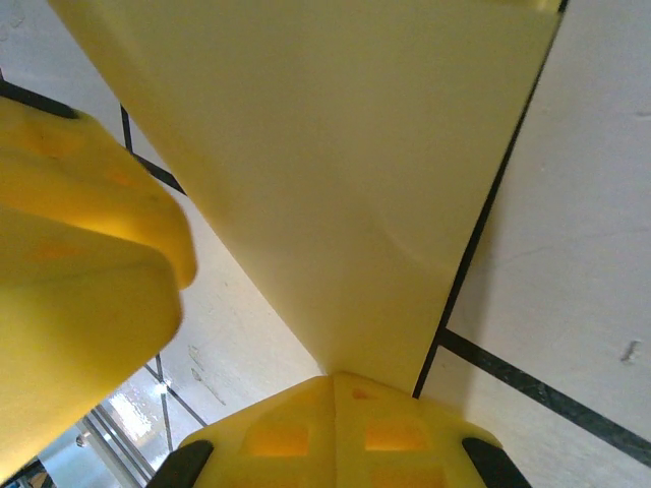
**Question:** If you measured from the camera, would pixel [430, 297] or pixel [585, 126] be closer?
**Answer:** pixel [585, 126]

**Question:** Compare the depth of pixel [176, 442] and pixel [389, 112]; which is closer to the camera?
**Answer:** pixel [389, 112]

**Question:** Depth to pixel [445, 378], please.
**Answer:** 7.3 cm

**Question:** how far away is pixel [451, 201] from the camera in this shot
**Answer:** 6.0 cm

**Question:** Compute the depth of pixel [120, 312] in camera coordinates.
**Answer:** 5.2 cm

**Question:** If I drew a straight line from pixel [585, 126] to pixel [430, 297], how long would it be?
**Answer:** 3.4 cm

